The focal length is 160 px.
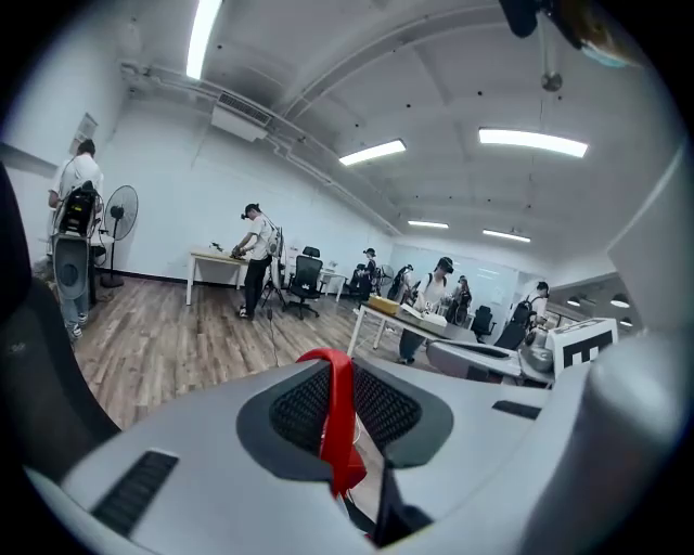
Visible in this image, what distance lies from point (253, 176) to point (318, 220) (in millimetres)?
1836

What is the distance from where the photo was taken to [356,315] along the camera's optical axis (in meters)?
3.715

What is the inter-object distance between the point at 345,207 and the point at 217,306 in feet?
13.053

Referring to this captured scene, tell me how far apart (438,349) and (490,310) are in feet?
18.208

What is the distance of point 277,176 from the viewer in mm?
2994

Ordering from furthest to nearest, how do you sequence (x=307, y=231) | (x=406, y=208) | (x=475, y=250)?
(x=406, y=208)
(x=475, y=250)
(x=307, y=231)

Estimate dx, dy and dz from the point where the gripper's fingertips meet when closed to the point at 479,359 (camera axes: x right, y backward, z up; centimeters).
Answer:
(11.9, -0.7, -2.4)

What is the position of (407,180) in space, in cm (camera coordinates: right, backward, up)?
(171.0, -391.4, 263.4)

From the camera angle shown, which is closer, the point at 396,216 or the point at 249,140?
the point at 249,140

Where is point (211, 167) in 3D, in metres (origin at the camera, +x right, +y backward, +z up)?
(-2.351, -2.096, 1.951)

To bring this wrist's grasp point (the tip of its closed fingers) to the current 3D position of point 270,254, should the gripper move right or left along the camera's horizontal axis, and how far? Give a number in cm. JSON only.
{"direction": "left", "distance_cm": 101.5}

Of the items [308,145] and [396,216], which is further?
[396,216]

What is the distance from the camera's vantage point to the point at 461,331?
151.2cm

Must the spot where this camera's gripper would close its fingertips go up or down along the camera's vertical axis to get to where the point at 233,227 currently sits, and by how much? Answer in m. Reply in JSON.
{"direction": "up", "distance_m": 1.010}

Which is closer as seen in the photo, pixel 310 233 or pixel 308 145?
pixel 308 145

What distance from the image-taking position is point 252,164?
8.440ft

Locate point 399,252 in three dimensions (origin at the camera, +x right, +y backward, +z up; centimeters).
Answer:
(217.3, -620.4, 98.2)

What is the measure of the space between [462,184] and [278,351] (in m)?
5.047

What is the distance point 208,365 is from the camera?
104.4 centimetres

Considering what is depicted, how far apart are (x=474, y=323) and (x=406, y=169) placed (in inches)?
175.05

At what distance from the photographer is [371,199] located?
16.351ft

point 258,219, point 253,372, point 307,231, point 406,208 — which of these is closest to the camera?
point 253,372

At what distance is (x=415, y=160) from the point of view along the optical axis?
3.038m

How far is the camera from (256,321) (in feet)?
6.895

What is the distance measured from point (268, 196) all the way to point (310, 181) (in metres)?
1.136

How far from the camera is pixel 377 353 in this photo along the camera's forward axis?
2.191m

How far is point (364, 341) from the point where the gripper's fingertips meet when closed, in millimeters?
2579
